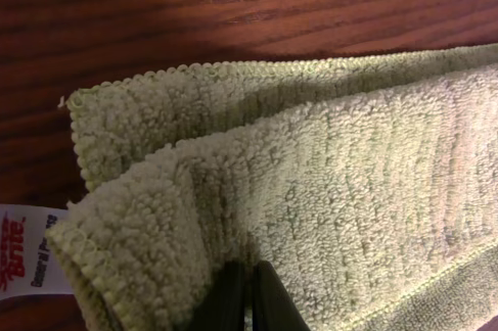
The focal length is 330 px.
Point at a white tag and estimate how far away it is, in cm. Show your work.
Location: (21, 272)
Edges: (24, 205), (24, 294)
Size in pixels = 294 - 205 = 89 px
Actual size ≈ 2.1 cm
Depth = focal length * actual size / size in pixels = 330 * 2.1 / 89 = 7.8 cm
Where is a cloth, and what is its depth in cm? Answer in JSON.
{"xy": [367, 171], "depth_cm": 10.9}
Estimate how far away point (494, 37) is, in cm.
16.1
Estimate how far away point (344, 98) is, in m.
0.10
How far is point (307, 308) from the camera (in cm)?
10.0
